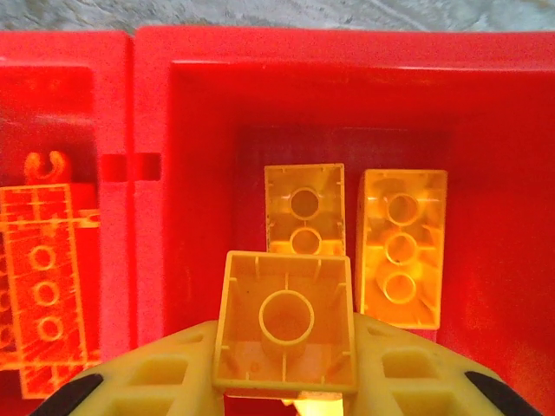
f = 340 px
1. Which object lies further away from the lens, pixel (117, 243) or pixel (295, 171)? Format: JSON
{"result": "pixel (295, 171)"}
2. How far is pixel (215, 92) from where the picture was taken (m)? Format: JSON
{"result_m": 0.111}
3. Less than 0.1m between the lens and pixel (115, 58)? Format: JSON
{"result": true}
4. Measure pixel (295, 171) to pixel (202, 136), straight line. I need it in m. Format: JSON
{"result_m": 0.041}
